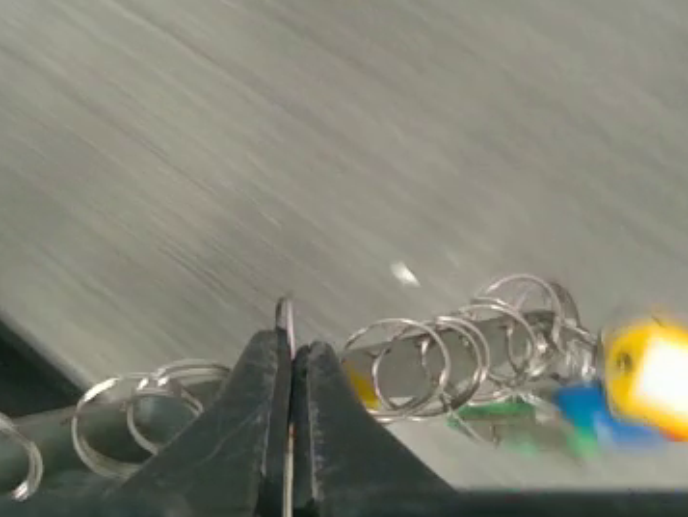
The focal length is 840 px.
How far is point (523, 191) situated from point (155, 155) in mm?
216

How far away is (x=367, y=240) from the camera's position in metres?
0.470

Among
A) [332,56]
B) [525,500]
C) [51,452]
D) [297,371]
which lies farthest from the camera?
[332,56]

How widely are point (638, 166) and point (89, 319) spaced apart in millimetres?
327

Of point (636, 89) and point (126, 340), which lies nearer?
point (636, 89)

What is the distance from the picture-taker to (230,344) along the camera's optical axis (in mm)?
486

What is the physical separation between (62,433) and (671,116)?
359 mm

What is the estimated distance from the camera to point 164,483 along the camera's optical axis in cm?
8.1

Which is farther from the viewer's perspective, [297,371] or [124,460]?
[124,460]

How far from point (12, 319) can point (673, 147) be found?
398mm

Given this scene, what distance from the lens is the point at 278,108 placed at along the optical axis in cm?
48.2

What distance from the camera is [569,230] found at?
44.8 centimetres

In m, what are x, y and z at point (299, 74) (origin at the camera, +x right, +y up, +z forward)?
(-0.026, 0.106, 0.480)

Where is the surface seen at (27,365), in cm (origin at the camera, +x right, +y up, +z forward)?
(-8.6, -2.9, 22.2)

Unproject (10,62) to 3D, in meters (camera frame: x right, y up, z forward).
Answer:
(-0.212, 0.124, 0.518)

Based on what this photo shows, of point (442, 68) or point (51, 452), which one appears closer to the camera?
point (51, 452)

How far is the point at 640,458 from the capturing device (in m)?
0.436

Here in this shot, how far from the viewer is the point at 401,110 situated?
468 mm

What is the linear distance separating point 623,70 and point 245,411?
1.296 feet

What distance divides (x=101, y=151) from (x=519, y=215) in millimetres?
252

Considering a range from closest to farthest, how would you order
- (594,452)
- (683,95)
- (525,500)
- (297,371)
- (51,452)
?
1. (525,500)
2. (297,371)
3. (51,452)
4. (594,452)
5. (683,95)

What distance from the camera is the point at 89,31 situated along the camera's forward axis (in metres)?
0.508

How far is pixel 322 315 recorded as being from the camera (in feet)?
1.557
